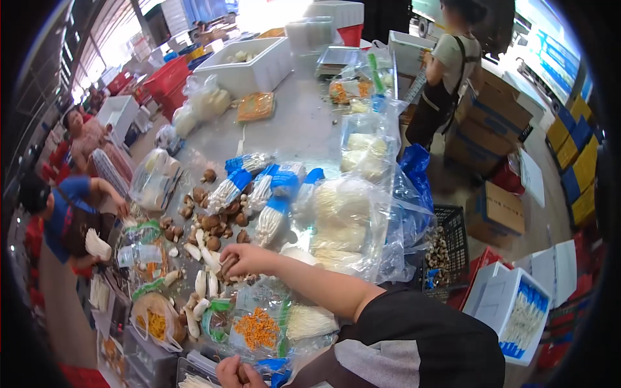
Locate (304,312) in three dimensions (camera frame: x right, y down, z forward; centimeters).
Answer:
(-0.7, 30.9, 44.7)

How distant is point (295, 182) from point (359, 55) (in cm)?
96.8

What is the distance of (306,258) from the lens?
491 millimetres

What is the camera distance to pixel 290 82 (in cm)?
110.7

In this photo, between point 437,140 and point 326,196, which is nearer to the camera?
point 326,196

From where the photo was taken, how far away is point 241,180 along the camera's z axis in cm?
63.4

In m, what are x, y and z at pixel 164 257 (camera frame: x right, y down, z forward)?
(-0.551, 0.251, 0.590)

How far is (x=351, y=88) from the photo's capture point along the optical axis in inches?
32.78

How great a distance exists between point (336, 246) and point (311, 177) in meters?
0.234

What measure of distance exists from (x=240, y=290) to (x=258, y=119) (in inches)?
29.50

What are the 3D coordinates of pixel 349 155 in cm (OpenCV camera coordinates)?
(14.0, -12.1, 63.8)

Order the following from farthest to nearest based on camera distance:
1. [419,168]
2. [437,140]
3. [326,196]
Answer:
[437,140]
[419,168]
[326,196]

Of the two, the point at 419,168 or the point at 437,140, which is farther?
the point at 437,140

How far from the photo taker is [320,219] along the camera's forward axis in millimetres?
509

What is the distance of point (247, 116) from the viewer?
0.897 meters

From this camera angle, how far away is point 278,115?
0.948m

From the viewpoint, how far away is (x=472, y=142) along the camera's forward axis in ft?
3.753

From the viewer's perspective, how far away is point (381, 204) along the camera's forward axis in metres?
0.470

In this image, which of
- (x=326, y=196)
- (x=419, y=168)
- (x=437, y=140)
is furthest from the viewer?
(x=437, y=140)

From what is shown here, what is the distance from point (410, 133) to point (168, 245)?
5.045 feet

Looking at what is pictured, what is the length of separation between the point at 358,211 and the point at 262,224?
26.9 centimetres

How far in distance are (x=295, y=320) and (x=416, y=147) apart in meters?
0.825
